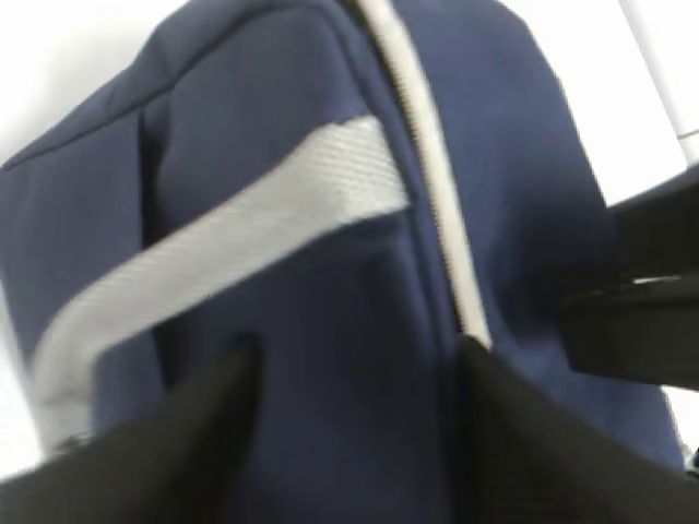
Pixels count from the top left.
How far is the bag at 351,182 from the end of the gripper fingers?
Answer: That's about 50 mm.
